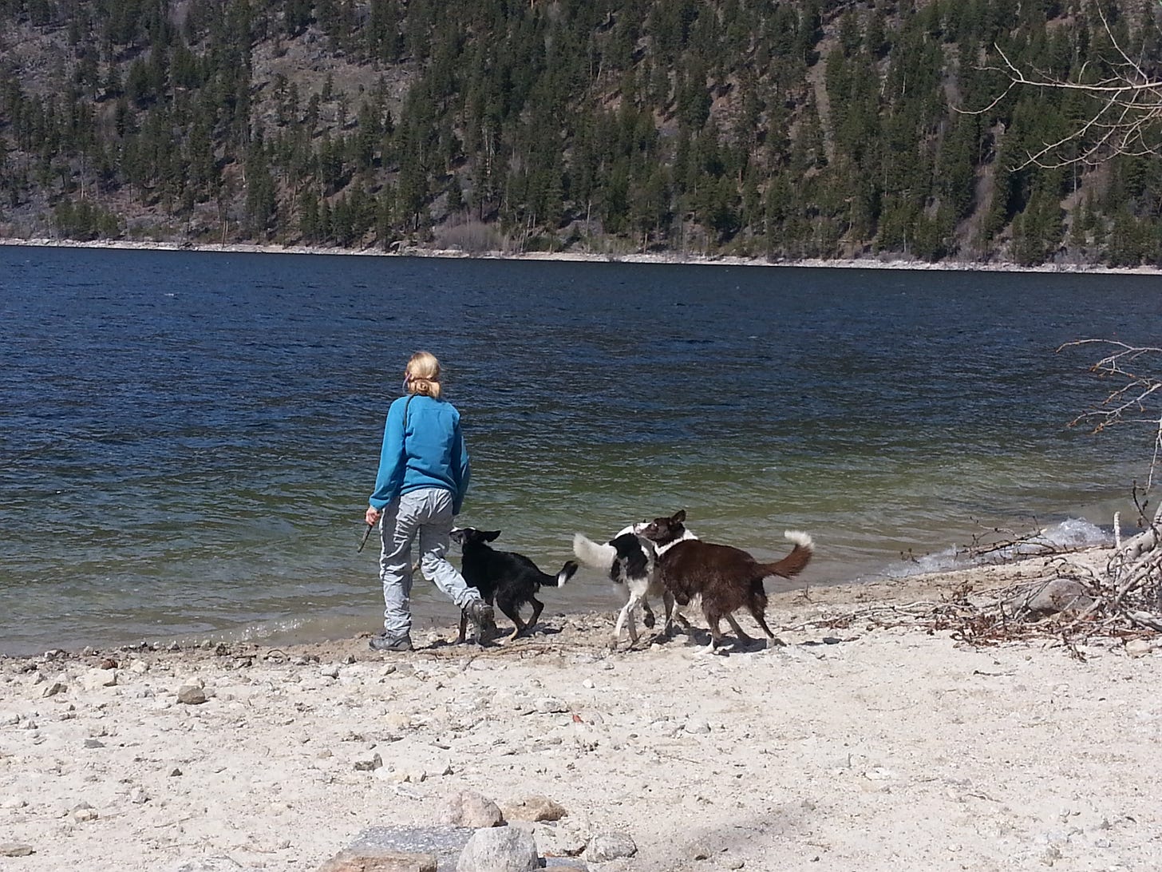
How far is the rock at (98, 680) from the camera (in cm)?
831.2
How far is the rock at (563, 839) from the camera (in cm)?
532.0
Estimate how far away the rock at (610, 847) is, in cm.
516.4
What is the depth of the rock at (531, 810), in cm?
552.7
